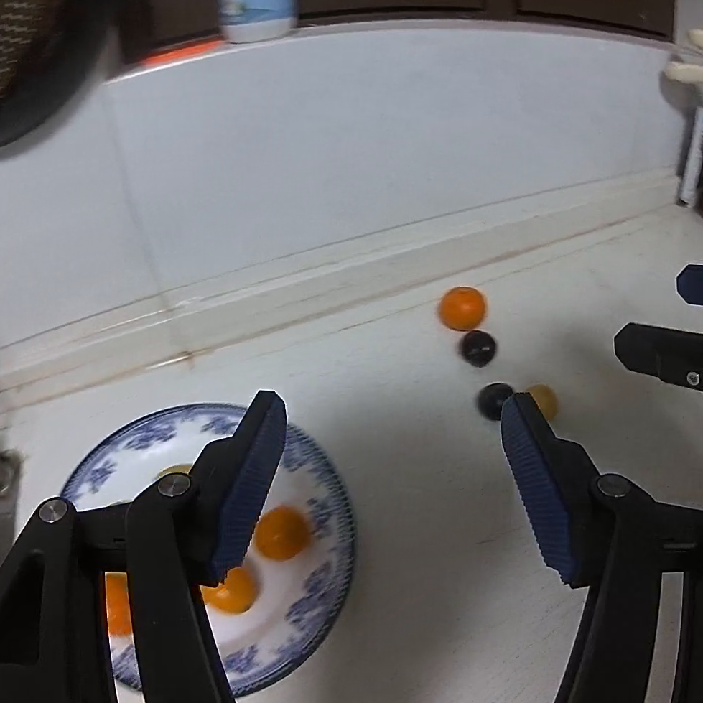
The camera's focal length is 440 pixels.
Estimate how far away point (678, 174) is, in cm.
59.4
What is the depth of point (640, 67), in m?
0.450
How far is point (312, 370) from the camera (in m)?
0.356
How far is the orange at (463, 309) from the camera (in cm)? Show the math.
Real span ≈ 4.1 cm
Endpoints: (438, 309), (485, 309)
Span in the image = 485 - 438 = 47 px
Depth = focal length × real span / span in the image = 440 × 4.1 / 47 = 38.4 cm
